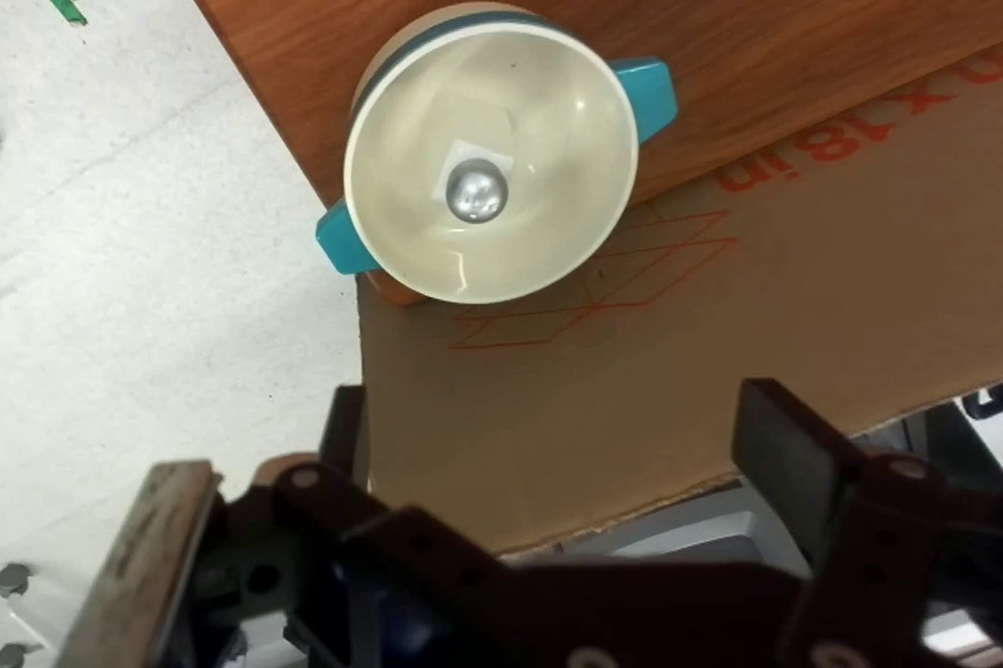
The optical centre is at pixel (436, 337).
What translation vector, in mm, points from the camera to the pale lid? Axes: x right, y down, z forward. Answer: [52, -46, 309]
x, y, z in mm of the round silver knob relative to the camera (x right, y down, z forward)? Answer: [17, -57, 268]
